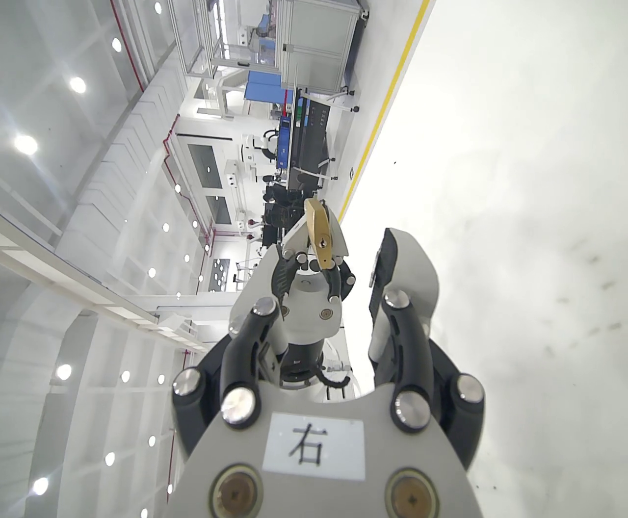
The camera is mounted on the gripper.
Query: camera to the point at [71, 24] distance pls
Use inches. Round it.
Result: 131 inches
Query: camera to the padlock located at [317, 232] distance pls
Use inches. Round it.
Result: 7 inches
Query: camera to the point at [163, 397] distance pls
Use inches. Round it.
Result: 226 inches
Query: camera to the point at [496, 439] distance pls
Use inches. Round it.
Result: 8 inches
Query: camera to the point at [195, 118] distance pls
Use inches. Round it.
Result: 222 inches
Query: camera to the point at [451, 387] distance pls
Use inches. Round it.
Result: 3 inches
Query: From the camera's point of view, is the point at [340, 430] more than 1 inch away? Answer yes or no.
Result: yes
